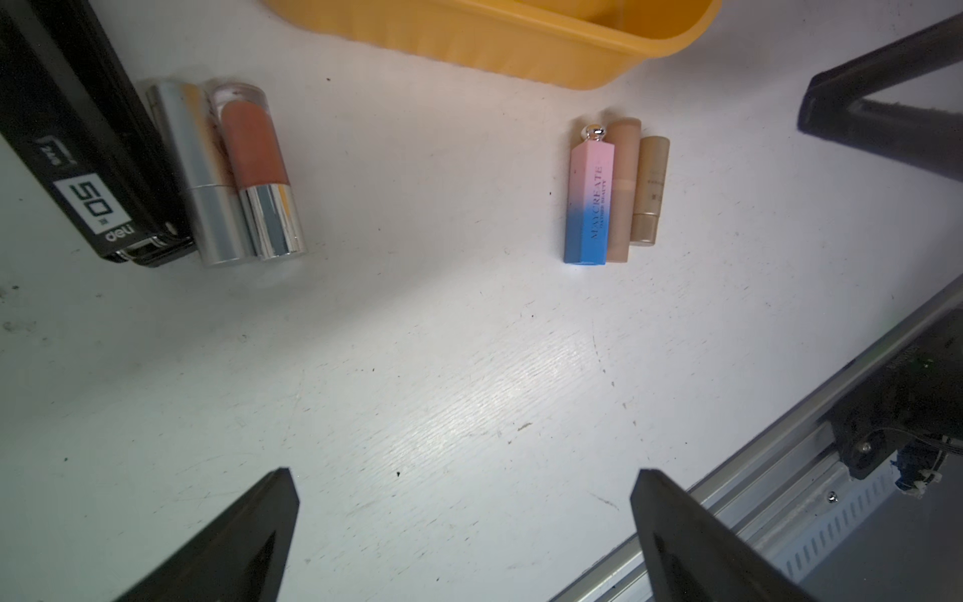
If the pink-blue lipstick at x=589, y=202 and the black stapler at x=78, y=156 were slid sideways until both sat on one line of sight from the camera, which would be hidden behind the other, the black stapler at x=78, y=156 or the pink-blue lipstick at x=589, y=202? Answer: the pink-blue lipstick
Which would a tape measure from the camera show a bigger reading for, the black stapler at x=78, y=156 or the pink-blue lipstick at x=589, y=202? Answer: the pink-blue lipstick
Suppose a toss meant for the silver lipstick at x=197, y=172 hit the pink-blue lipstick at x=589, y=202 instead. Did it go wide to the left or right of the target, as seen by the camera? Answer: right
Pushing the silver lipstick at x=197, y=172 leftward: does that bring it nearer the image centre? Answer: no
Turn the picture a full 360 degrees. Is the pink-blue lipstick at x=589, y=202 now to the left or right of the black stapler at x=78, y=156? Answer: right
